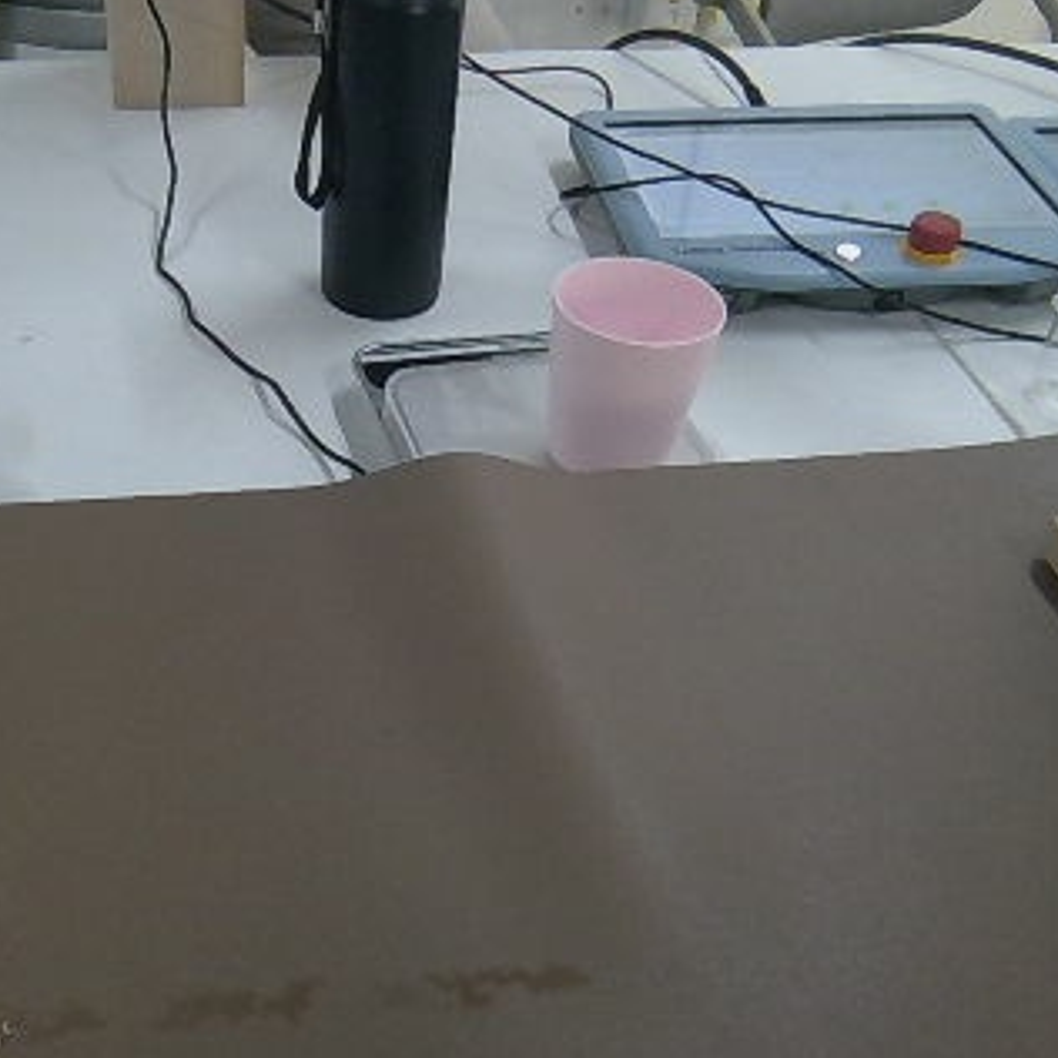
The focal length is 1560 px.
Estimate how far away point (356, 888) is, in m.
0.456
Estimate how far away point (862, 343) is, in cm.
90.2
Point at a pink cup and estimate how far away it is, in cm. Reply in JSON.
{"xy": [634, 323], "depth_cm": 68.8}
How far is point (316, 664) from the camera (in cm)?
52.6
